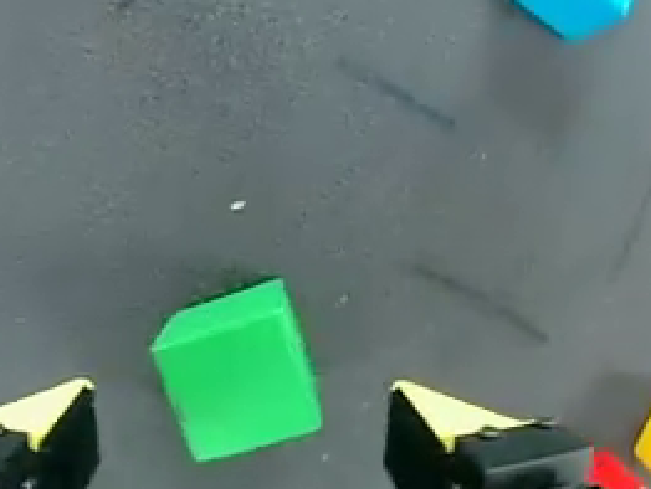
Question: farther from camera: the surface at (296, 140) than the surface at (50, 428)? Answer yes or no.
Answer: yes

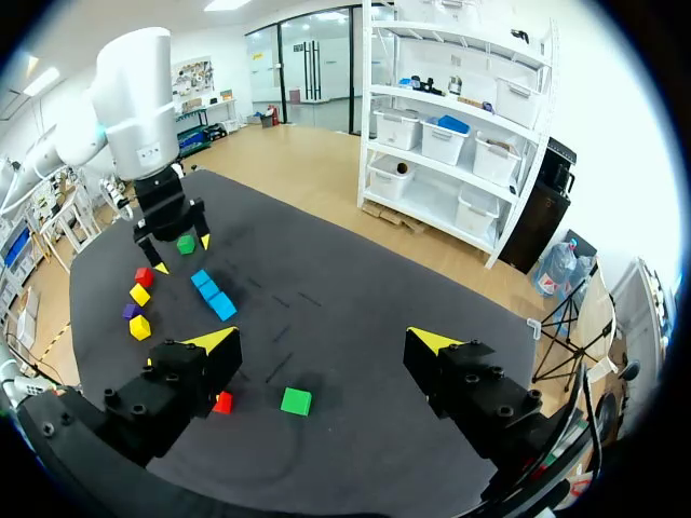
Question: farther from camera: the surface at (263, 250) than the surface at (398, 162)? Answer yes or no.
Answer: no

